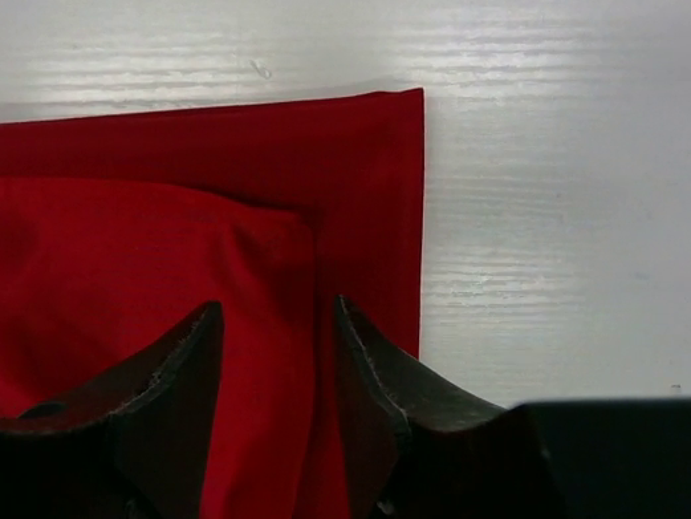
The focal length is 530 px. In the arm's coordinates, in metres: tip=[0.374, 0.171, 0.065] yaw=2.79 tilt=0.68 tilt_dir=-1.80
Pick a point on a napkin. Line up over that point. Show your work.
Napkin: at (68, 266)
Where the gripper would land: (287, 283)
Error right in the image ≈ -0.077 m
Error up in the image ≈ 0.006 m
Image right, in the arm's axes = (cos(yaw), sin(yaw)) = (cos(2.79), sin(2.79)) = (-0.939, 0.344)
Image up, in the arm's axes = (-sin(yaw), cos(yaw)) = (-0.344, -0.939)
Move = error right × image right + error up × image up = -0.077 × (-0.939, 0.344) + 0.006 × (-0.344, -0.939) = (0.070, -0.032) m
New position = tip + move = (0.374, 0.171) + (0.070, -0.032) = (0.444, 0.139) m
Length of the move = √(0.070² + (-0.032)²) = 0.077 m
Lined up before moving (within 0.02 m)? 0.077 ≥ 0.02, so no
